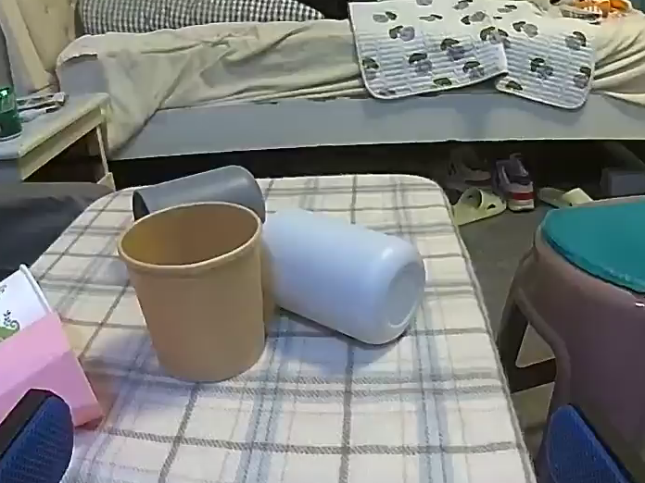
| depth to the brown cup at x=192, y=297 | 311 millimeters |
| the brown cup at x=192, y=297 aperture needed | 73 millimeters |
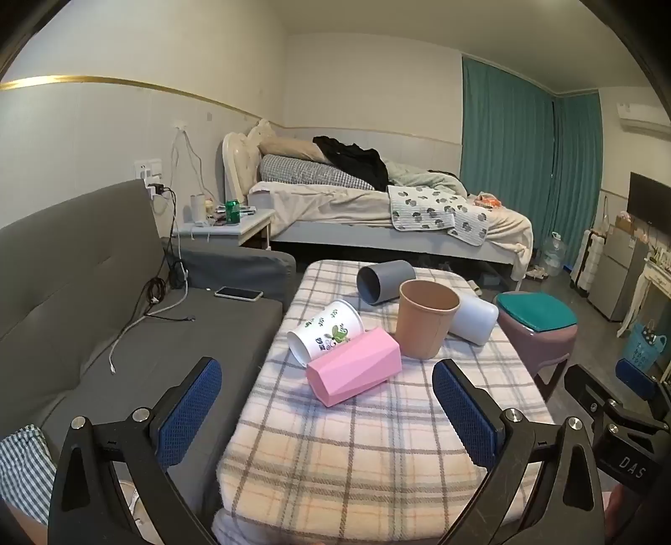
| depth to the grey cup at x=378, y=282 | 473 millimeters |
| the grey cup at x=378, y=282 aperture needed | 69 millimeters |
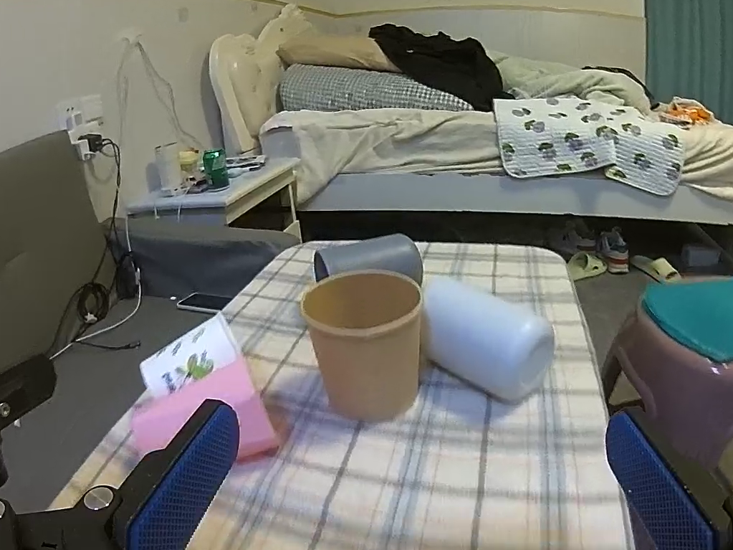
| depth to the glossy purple plastic stool at x=701, y=402 | 426 millimeters |
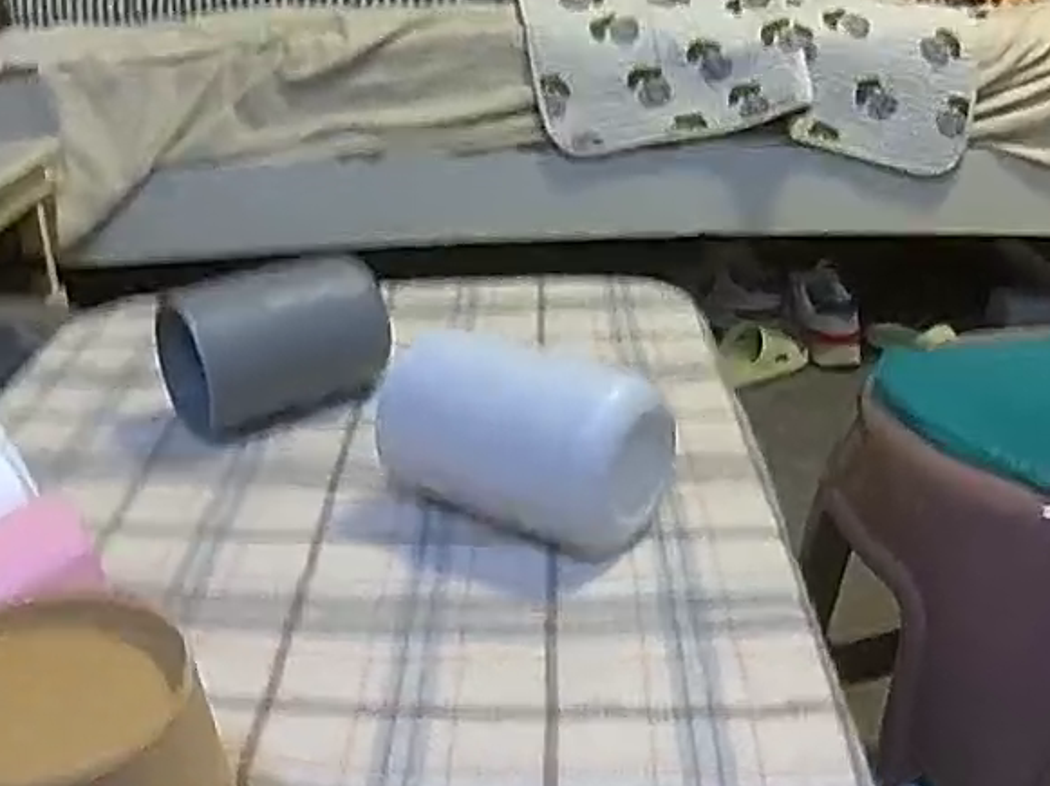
| depth to the purple stool at x=1032, y=606 | 527 millimeters |
